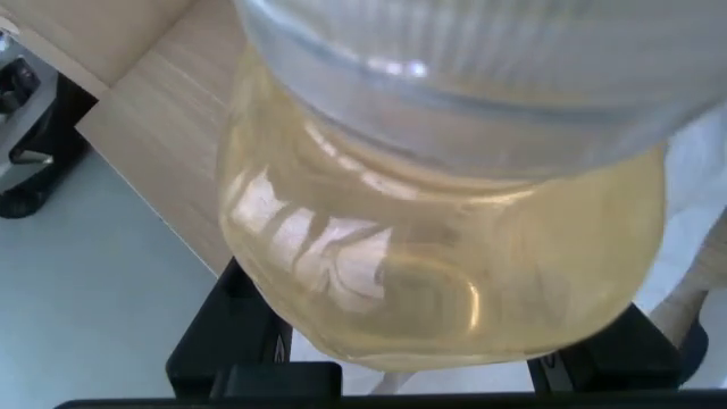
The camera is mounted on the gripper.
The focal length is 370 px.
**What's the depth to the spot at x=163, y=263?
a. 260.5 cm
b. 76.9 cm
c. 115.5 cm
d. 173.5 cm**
c

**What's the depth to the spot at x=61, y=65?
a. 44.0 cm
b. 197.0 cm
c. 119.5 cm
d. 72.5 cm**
a

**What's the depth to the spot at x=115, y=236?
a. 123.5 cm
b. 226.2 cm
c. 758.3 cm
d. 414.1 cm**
a

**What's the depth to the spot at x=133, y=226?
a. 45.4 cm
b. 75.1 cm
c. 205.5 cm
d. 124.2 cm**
d

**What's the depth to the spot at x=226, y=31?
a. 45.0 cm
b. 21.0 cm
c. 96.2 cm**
a

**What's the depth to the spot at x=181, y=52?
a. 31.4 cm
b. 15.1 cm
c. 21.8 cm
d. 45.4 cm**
d

